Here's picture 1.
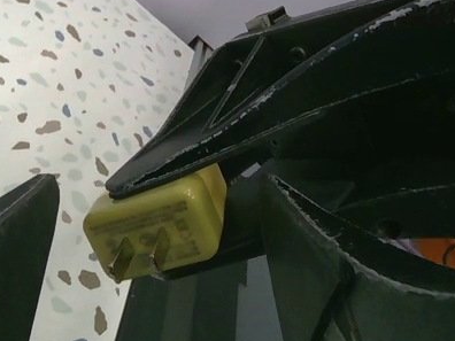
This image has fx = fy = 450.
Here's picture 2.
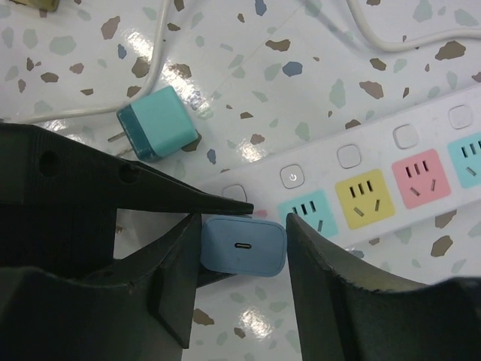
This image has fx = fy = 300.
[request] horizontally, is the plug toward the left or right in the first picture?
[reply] Left
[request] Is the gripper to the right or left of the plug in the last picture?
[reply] Right
